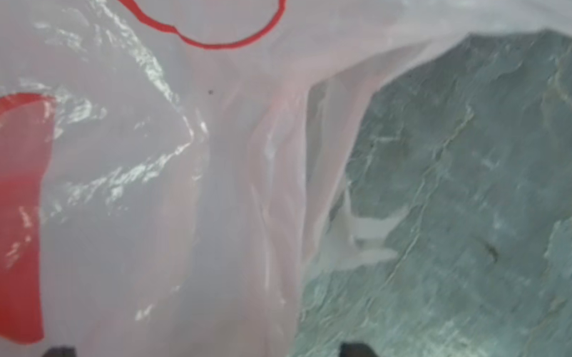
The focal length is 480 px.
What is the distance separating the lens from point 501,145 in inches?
10.26

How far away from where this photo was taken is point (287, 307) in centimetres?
21.6

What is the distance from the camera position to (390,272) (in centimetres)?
23.6

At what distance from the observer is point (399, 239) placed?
0.787ft

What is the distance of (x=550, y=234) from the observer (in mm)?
256

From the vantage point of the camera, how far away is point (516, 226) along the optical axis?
0.253 meters

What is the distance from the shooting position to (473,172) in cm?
25.5

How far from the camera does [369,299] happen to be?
0.231m

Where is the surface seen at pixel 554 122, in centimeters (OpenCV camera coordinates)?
(13.1, -2.9, 26.9)

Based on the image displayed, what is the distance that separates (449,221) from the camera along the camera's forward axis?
247 millimetres
